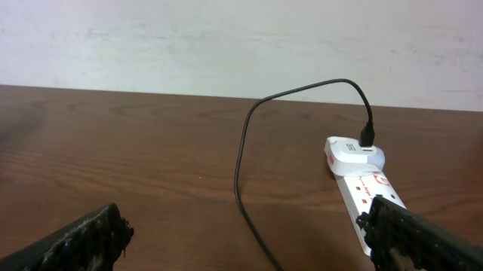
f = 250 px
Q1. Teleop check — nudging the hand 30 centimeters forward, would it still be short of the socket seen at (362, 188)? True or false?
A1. false

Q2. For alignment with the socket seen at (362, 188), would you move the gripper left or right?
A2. right

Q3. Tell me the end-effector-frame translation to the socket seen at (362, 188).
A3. right 15.6 centimeters, down 12.1 centimeters and forward 18.3 centimeters

